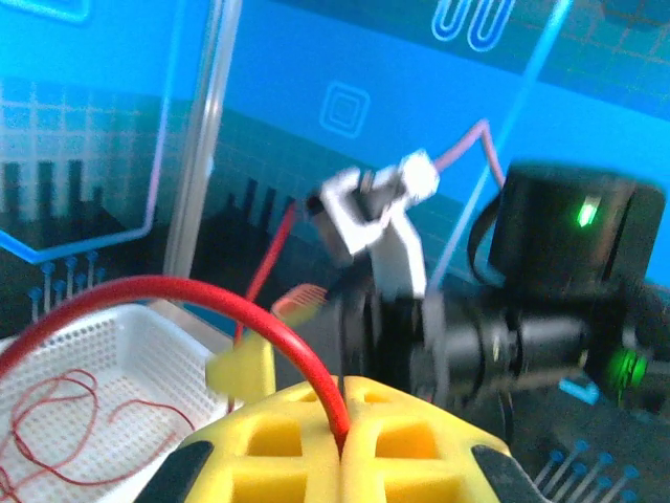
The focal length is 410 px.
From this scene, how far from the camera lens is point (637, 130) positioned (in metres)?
0.51

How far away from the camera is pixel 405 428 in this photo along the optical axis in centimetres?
7.1

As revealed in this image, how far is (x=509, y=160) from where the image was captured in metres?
0.58

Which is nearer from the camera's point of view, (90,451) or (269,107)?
(90,451)

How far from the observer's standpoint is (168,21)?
0.62m

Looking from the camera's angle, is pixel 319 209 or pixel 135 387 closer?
pixel 319 209

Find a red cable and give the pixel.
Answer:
(225,304)

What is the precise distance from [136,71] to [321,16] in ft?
0.98

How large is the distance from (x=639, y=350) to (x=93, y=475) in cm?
57.2

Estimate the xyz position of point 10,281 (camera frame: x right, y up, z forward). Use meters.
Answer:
(-0.466, -0.044, 0.580)

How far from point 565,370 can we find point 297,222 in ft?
1.89

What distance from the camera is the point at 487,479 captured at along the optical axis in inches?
2.17

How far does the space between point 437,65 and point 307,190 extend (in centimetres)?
28.9

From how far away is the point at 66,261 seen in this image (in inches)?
25.48

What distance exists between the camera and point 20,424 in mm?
512

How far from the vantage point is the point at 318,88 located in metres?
0.67

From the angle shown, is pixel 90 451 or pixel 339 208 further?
pixel 90 451

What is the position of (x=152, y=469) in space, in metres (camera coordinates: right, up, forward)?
(-0.190, -0.228, 0.420)
